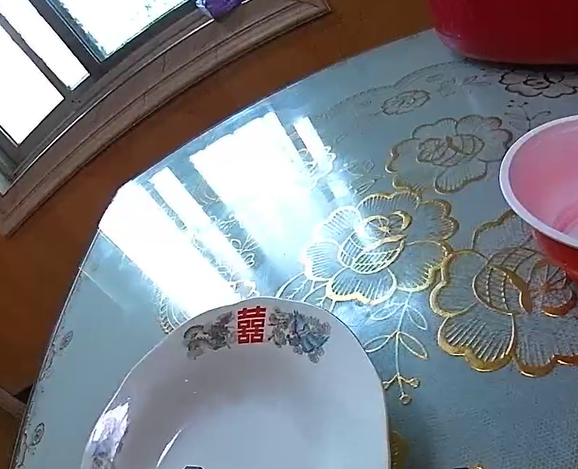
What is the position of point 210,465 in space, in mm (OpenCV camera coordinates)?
(-46, 126, 216)

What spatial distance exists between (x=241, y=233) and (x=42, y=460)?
0.289 metres

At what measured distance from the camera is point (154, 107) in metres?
1.261

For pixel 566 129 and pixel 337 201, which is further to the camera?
pixel 337 201

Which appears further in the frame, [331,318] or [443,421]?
[331,318]

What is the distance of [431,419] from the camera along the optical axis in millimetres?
183

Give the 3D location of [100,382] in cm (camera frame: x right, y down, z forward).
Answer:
(-17.5, 12.4, 35.6)

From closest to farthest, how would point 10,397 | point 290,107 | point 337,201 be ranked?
point 337,201
point 290,107
point 10,397

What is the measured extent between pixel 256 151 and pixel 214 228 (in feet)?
0.457

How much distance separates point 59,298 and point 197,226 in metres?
1.547

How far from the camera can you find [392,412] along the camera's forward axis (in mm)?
197

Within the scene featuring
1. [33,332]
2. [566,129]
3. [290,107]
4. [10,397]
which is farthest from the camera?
[10,397]

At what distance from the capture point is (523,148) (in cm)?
21.0

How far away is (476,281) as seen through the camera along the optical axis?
0.230m

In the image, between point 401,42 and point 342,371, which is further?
point 401,42

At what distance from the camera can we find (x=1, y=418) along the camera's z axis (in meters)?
2.082

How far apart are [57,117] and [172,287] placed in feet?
4.356

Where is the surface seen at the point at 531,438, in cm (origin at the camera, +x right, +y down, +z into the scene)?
(10.5, 8.2, 15.1)

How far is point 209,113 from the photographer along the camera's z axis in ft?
4.253

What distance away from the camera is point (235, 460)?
8.31 inches

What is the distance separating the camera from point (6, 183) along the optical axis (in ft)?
4.829

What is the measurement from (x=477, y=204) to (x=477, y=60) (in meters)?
0.276

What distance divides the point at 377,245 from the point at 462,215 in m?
0.062
